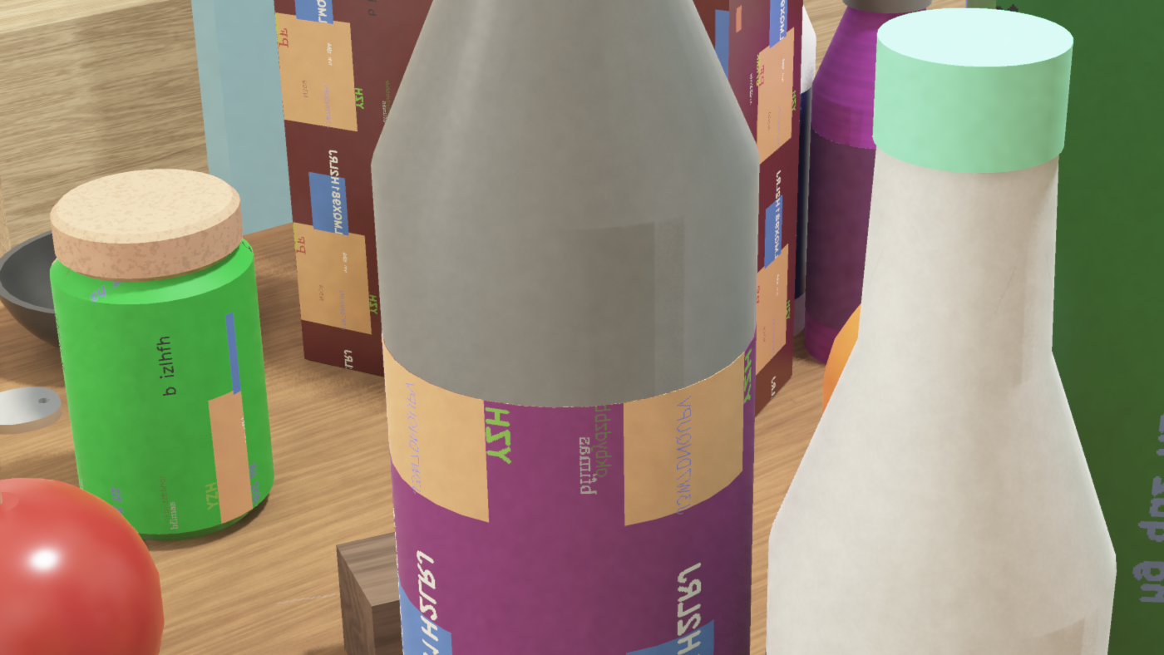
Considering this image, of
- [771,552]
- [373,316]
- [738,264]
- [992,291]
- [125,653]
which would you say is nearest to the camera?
[992,291]

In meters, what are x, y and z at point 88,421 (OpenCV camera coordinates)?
(-0.148, 0.028, 0.615)

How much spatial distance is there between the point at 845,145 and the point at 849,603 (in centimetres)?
37.2

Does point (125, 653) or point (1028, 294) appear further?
point (125, 653)

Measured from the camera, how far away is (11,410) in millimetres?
704

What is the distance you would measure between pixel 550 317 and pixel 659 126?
0.04 metres

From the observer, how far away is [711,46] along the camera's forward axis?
391 millimetres

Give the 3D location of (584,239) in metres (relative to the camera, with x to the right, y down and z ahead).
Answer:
(0.001, -0.016, 0.370)

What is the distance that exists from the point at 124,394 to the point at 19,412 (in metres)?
0.12

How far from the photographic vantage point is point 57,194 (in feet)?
8.04

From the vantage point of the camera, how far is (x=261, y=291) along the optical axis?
0.80 m

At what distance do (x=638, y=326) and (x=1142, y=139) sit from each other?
0.321 ft

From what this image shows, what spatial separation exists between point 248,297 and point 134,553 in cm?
11.3

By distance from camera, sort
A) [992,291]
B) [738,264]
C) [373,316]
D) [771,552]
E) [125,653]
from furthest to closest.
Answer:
[373,316], [125,653], [738,264], [771,552], [992,291]

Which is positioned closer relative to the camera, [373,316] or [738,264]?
[738,264]

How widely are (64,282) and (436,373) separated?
0.24 m

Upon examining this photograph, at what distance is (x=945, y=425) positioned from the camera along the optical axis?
0.33 metres

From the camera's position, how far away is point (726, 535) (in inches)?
16.33

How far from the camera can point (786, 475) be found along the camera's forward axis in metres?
0.66

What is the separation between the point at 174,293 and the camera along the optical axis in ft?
1.95

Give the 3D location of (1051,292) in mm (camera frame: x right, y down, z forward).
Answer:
(76, -6, 331)

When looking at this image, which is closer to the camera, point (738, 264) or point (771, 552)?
point (771, 552)

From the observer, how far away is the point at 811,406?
2.309ft
